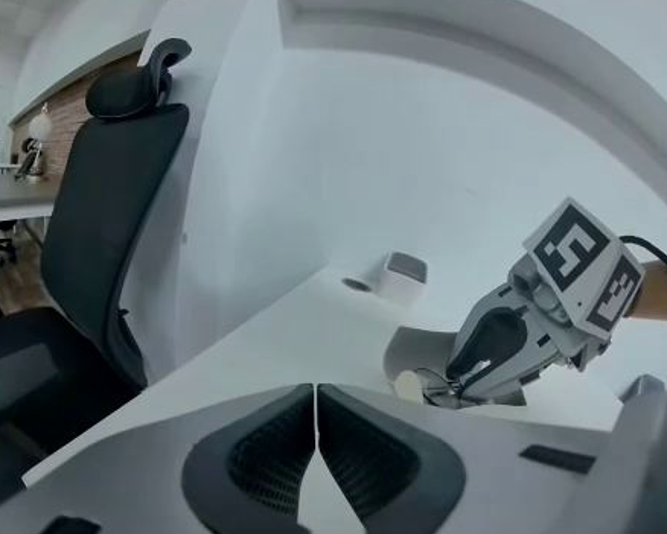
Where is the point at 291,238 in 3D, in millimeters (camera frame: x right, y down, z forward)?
(-112, -78, 607)

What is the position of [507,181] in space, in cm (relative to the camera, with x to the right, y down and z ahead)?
(41.2, -20.2, 46.1)

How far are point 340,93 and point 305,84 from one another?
10.2 centimetres

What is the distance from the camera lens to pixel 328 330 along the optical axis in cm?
28.2

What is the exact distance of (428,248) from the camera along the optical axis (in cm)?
53.5

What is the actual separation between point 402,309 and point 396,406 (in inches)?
15.03

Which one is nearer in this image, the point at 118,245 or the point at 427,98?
the point at 118,245

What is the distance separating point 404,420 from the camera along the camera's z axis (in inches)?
2.60

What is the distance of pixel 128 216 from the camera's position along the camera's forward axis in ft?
0.933

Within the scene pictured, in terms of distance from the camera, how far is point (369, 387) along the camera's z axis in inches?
7.93

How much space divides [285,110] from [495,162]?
0.540 m

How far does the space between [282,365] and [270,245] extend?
1.556ft

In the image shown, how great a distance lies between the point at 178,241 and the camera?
1.501 feet

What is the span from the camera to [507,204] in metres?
0.471

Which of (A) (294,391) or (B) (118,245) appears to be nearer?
(A) (294,391)

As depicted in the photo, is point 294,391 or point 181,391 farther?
point 181,391

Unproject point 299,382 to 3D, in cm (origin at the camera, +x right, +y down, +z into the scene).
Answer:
(-2.8, 9.9, 18.1)

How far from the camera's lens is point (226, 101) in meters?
0.422

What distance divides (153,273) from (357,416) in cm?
63.6

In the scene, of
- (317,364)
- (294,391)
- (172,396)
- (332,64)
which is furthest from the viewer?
(332,64)

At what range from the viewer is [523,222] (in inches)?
18.48

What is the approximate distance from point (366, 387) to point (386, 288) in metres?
0.276

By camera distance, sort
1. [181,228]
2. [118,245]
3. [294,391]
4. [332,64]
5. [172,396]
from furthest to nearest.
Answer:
[332,64], [181,228], [118,245], [172,396], [294,391]
